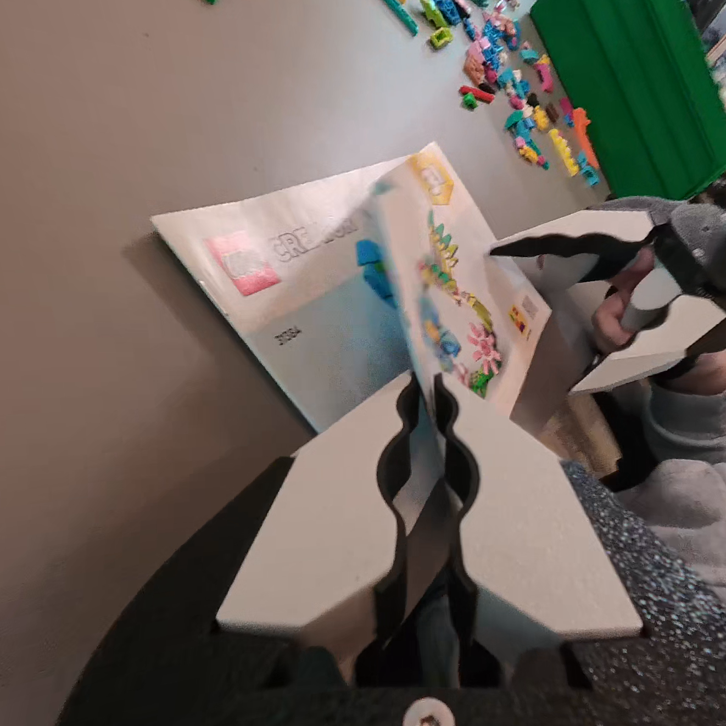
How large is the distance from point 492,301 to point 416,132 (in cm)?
10.9

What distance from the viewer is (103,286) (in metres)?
0.13

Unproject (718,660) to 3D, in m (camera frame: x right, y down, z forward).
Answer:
(0.048, 0.040, 0.049)

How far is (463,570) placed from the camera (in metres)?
0.07

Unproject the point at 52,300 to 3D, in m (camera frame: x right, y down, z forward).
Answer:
(-0.074, -0.014, 0.125)

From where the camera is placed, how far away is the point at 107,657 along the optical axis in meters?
0.06

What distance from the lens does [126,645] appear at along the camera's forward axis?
6.2 cm

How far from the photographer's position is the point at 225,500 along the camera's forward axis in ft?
0.42

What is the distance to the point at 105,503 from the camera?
0.365ft

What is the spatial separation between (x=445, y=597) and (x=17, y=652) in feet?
0.43

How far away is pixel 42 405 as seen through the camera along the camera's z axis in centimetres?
11.3

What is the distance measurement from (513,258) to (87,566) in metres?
0.28

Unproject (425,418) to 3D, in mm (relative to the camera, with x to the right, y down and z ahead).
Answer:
(29, 25, 187)

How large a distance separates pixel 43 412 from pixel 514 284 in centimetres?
24.9

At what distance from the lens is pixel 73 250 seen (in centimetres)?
13.3

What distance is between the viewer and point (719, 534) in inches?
8.08
